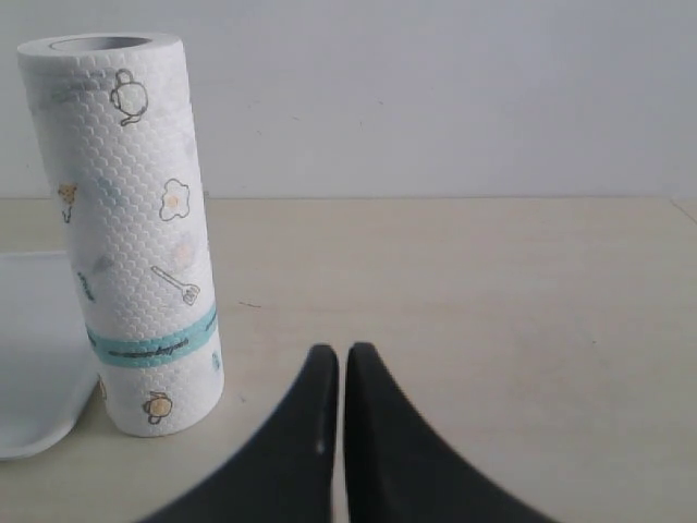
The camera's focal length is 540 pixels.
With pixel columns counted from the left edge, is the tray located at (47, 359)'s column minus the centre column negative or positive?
negative
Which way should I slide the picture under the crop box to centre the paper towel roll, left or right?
right
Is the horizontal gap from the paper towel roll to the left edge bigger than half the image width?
no
